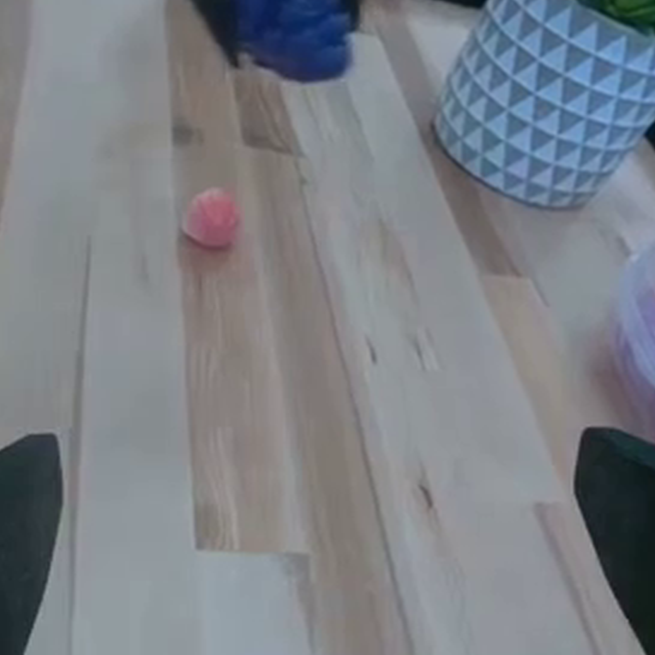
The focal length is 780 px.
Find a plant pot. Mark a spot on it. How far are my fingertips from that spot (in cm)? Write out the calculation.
Where the fingertips would meet: pixel (323, 460), depth ≈ 10.9 cm
Plant pot: pixel (567, 80), depth ≈ 45.1 cm
Ahead = object depth - fingertip depth = 45.1 - 10.9 = 34.2 cm
Right of the fingertips ≈ 17.5 cm
Down from the fingertips ≈ -16.2 cm
Total distance = √(ahead² + right² + down²) = √(34.2² + 17.5² + (-16.2)²) = 41.7 cm
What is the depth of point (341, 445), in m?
0.337
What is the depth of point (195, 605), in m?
0.272
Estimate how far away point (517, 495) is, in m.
0.346
